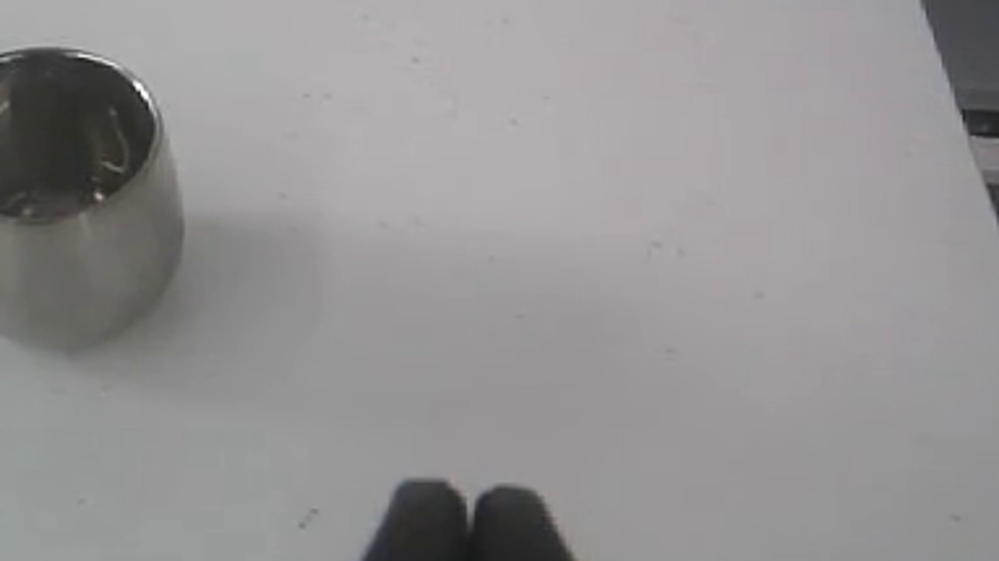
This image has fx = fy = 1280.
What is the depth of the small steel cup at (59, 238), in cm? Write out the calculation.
True span ≈ 9.2 cm
Opposite edges: (22, 50), (81, 344)
Span in the image = √((81 − 22)² + (344 − 50)²) = 300 px
Depth = focal length × true span ÷ span in the image = 1280 × 9.2 ÷ 300 = 39.3 cm
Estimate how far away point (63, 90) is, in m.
0.400
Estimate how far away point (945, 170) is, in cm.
51.3
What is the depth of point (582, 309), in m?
0.452
